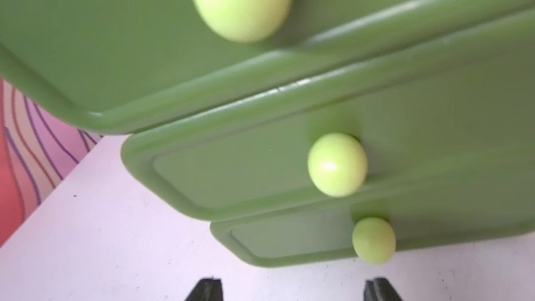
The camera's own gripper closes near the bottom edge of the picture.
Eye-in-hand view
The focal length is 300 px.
Question: Please estimate how far the bottom knob seen at (373, 239) lies ahead of the gripper tips along its pointing axis. Give it in cm. Tell me briefly.
Answer: 5.8 cm from the fingertips.

Question: can u tell if the bottom knob seen at (373, 239) is left or right of gripper
Tell me briefly.
Answer: Confirmed: right.

